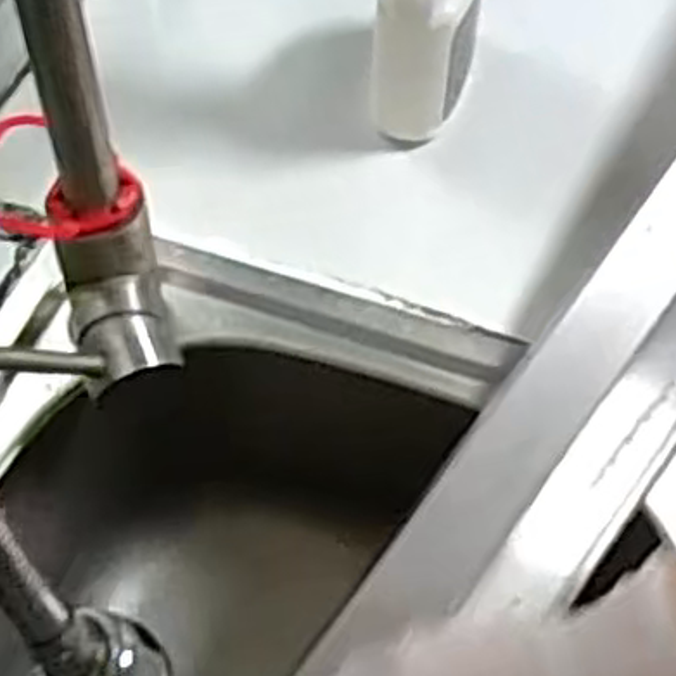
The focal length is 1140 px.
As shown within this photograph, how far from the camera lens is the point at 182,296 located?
1.833ft

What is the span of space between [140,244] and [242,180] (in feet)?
0.413

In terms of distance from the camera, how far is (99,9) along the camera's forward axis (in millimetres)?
669

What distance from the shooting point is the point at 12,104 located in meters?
0.610

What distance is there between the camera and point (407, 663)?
0.403 metres

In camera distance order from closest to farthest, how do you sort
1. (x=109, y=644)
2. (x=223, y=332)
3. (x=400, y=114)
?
(x=109, y=644)
(x=223, y=332)
(x=400, y=114)

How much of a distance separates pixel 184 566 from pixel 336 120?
257mm

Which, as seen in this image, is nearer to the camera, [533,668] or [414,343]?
[533,668]

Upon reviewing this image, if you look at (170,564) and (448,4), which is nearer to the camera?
(448,4)

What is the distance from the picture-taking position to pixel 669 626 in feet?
1.208

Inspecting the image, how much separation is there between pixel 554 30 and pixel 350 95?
13.7cm

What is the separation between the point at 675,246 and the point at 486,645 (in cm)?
23.6

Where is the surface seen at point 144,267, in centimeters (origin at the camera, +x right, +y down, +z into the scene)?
(-8.6, -3.2, 50.0)

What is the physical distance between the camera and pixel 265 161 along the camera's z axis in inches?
24.09

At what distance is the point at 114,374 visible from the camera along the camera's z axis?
1.572 ft

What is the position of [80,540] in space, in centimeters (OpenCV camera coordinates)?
(-13.3, 10.3, 59.9)

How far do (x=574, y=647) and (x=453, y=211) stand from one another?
0.288 metres

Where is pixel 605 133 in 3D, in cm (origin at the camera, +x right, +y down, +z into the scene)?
(15.3, -11.7, 64.3)

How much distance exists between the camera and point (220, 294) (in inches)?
21.91

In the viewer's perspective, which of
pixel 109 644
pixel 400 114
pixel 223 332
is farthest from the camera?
pixel 400 114

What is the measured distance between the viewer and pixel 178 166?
594 mm

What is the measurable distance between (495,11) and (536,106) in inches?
2.81
